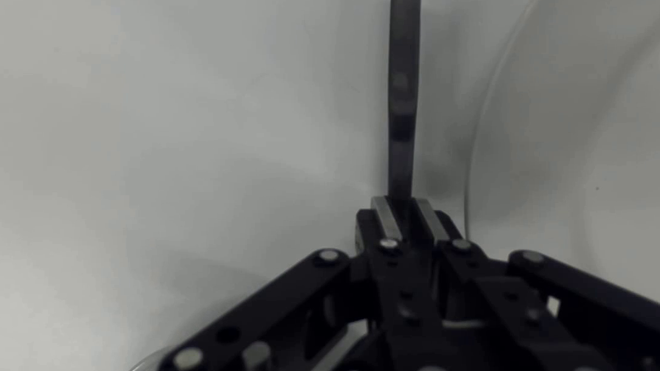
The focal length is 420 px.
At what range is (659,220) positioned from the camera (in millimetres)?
162

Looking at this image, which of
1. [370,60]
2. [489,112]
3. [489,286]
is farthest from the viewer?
[370,60]

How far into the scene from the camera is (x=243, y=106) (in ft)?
0.609

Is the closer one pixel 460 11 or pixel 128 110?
pixel 460 11

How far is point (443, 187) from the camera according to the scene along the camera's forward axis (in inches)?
7.00

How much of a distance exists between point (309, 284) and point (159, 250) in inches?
4.83

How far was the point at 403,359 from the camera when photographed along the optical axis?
0.249ft

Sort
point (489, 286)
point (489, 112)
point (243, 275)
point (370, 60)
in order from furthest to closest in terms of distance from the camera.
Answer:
point (243, 275) > point (370, 60) > point (489, 112) > point (489, 286)

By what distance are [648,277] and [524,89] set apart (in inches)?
3.50

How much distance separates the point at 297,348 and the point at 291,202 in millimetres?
92

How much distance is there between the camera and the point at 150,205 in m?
0.199

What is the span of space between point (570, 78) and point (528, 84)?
0.016 metres

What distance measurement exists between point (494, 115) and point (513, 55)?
0.021 metres

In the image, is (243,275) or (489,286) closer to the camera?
(489,286)

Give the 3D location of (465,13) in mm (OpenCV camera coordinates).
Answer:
(54, -69, 167)

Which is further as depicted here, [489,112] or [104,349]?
[104,349]

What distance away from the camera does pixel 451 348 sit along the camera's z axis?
0.079 meters

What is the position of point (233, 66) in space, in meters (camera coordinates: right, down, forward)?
(-0.043, -0.053, 0.184)

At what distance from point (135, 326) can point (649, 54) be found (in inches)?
9.90

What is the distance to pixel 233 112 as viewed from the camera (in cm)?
18.7

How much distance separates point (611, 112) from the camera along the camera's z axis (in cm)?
15.9

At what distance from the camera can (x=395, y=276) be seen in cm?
10.5

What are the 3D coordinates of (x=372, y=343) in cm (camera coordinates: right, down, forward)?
(0.9, 3.2, 8.7)
